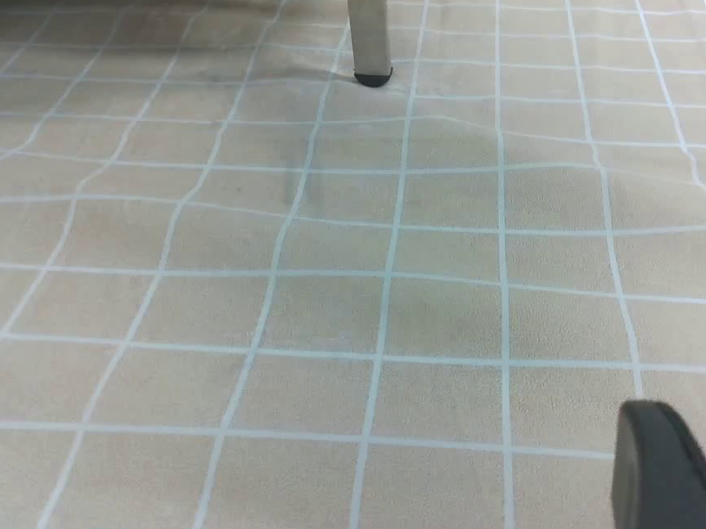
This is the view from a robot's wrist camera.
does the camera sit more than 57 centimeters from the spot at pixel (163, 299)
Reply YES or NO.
NO
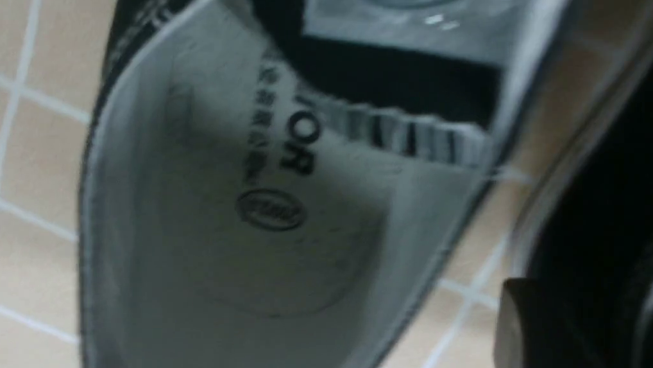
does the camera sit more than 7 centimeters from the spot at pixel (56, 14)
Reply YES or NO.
YES
